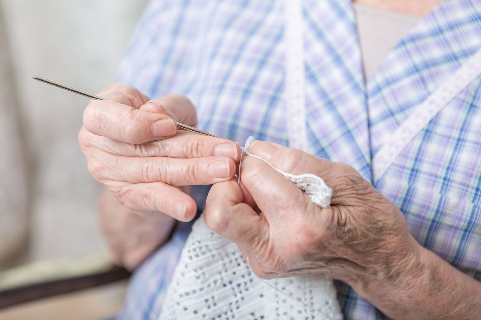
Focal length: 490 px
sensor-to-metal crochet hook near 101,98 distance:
305 millimeters.
